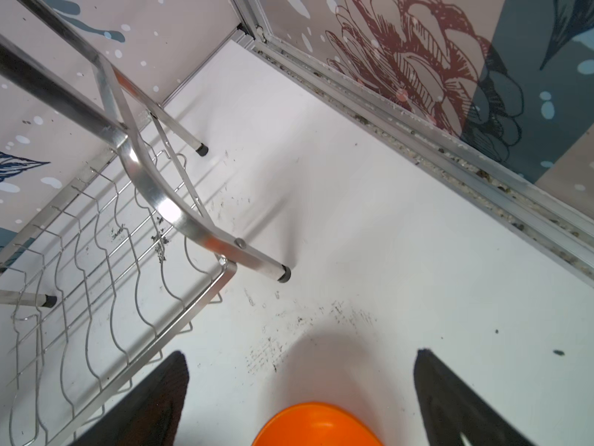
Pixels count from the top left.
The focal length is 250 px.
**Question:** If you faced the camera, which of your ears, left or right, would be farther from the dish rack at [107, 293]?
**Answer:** left

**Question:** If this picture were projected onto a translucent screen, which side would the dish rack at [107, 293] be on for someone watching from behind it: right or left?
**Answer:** right

